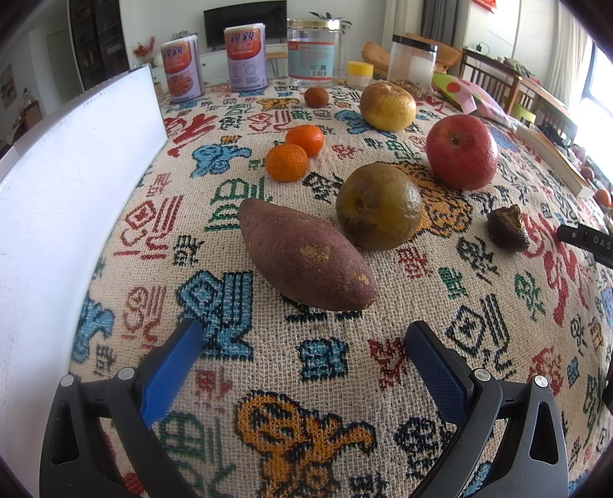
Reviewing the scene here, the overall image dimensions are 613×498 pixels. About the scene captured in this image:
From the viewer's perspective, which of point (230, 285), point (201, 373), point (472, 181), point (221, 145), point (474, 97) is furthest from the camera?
point (474, 97)

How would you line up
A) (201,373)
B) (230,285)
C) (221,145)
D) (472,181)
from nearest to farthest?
(201,373) → (230,285) → (472,181) → (221,145)

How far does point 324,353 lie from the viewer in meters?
0.107

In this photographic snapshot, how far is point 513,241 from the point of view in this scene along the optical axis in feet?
0.441

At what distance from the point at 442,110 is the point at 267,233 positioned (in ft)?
1.370

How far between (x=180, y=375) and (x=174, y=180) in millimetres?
167

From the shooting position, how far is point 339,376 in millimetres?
100

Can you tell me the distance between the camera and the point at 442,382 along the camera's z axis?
69 millimetres

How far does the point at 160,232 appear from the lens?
0.493ft

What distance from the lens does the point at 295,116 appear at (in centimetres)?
25.8

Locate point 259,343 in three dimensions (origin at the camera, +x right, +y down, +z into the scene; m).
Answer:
(-0.022, 0.045, 0.109)

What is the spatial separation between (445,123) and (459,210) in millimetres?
74

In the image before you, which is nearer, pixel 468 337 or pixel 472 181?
pixel 468 337

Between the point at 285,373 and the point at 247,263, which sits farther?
the point at 247,263

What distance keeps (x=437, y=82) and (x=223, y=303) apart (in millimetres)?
537

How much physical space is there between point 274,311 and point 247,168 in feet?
0.419

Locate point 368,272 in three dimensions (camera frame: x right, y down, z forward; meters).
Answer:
(0.025, 0.009, 0.097)

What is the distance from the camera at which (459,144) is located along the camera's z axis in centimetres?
15.2

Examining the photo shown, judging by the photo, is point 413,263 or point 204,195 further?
point 204,195

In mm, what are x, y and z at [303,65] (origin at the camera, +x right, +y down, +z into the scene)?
(-4, -296, 313)

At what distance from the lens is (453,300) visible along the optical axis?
122 mm

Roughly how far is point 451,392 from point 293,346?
73 millimetres

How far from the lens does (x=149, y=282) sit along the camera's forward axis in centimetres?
12.6
